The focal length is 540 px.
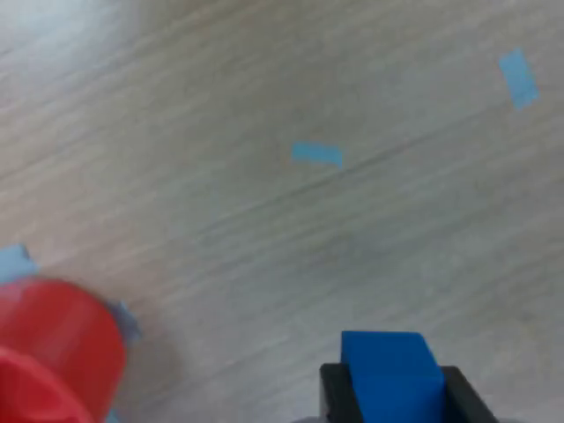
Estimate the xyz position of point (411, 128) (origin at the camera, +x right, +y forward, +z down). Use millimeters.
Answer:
(59, 243, -38)

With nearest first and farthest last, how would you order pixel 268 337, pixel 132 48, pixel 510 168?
pixel 132 48 < pixel 510 168 < pixel 268 337

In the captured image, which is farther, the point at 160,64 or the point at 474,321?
the point at 474,321

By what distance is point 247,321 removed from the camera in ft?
0.889

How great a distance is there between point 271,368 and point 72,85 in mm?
167

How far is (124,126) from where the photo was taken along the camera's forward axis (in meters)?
0.239

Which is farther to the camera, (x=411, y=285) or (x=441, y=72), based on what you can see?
(x=411, y=285)

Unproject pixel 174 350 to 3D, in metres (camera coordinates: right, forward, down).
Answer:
(-0.054, 0.275, 0.070)

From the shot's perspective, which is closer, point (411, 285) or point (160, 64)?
point (160, 64)

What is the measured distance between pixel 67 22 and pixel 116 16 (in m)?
0.020

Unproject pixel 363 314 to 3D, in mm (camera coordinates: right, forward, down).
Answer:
(41, 271, 51)

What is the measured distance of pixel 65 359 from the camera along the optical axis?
0.205 metres

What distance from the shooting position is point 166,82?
23.3cm

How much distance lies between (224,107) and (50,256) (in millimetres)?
109

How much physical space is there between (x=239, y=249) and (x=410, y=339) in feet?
0.382

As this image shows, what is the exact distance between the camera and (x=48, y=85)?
23.2 centimetres

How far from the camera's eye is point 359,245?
0.852 ft

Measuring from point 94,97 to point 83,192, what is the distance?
4.4cm

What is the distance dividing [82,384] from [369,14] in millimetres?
186

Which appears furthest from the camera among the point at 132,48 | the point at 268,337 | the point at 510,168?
the point at 268,337

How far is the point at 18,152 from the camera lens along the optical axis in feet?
0.791

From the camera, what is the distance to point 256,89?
23.5 centimetres

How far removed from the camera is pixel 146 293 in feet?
0.868
